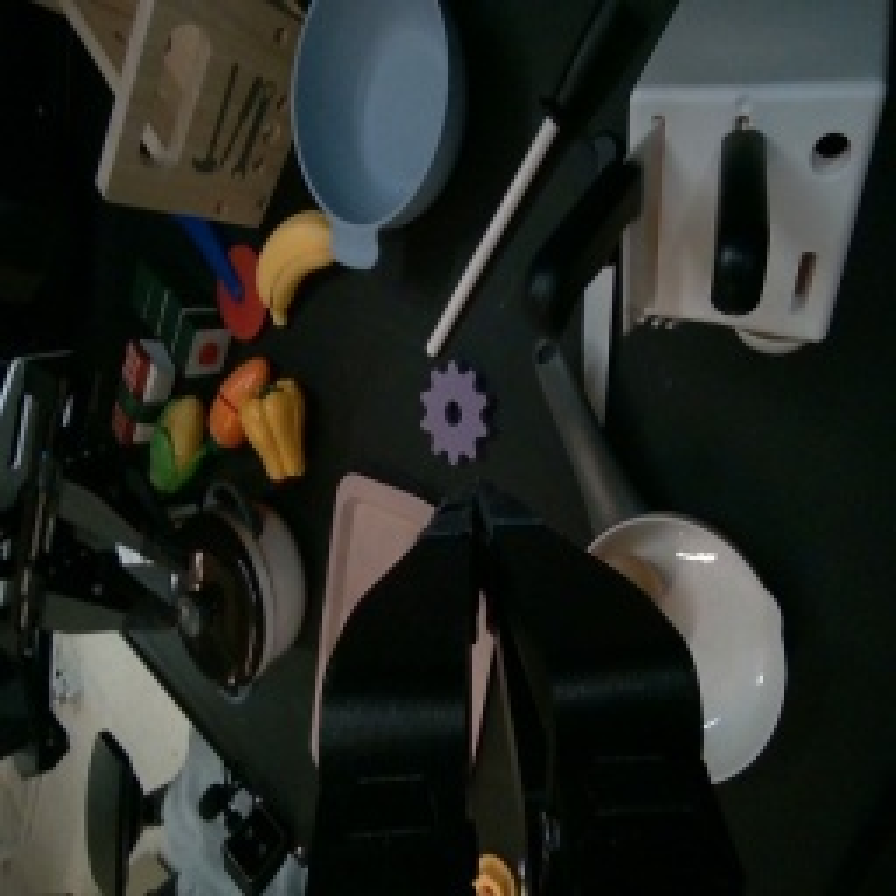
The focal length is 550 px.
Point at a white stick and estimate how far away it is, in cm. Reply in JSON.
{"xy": [512, 201], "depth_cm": 32.8}
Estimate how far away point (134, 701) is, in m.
2.065
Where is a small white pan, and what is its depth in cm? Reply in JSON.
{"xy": [684, 614], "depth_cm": 31.4}
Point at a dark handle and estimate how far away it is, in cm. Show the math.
Pixel: (736, 222)
Opposite edges: (736, 314), (749, 129)
Size in pixels = sqrt((749 - 736)^2 + (314 - 129)^2) = 185 px
Physical size: about 5.0 cm
Distance = focal length * physical size / size in pixels = 550 * 5.0 / 185 = 14.9 cm
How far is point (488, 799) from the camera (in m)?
0.403
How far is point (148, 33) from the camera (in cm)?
30.4
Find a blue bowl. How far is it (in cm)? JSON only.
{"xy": [379, 103], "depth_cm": 36.4}
